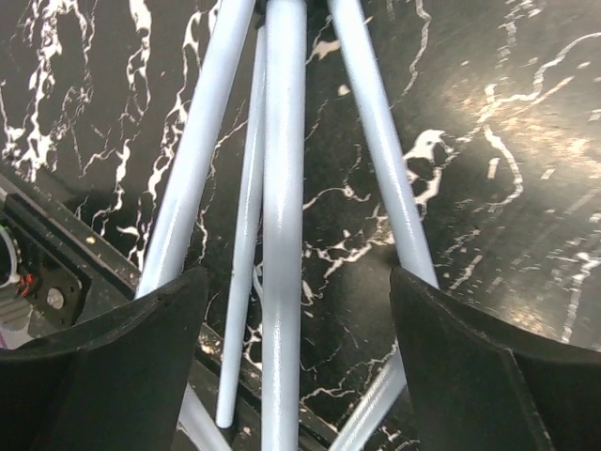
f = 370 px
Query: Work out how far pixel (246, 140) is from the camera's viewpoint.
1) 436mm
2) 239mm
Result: 2
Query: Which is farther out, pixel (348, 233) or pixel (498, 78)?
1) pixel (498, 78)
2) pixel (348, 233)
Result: 2
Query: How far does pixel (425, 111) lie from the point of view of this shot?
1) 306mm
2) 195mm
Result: 2
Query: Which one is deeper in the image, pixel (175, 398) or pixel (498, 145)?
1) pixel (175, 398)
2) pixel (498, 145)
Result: 2
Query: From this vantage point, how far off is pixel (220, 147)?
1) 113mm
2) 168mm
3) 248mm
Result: 3
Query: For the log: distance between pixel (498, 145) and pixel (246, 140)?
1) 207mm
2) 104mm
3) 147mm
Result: 3
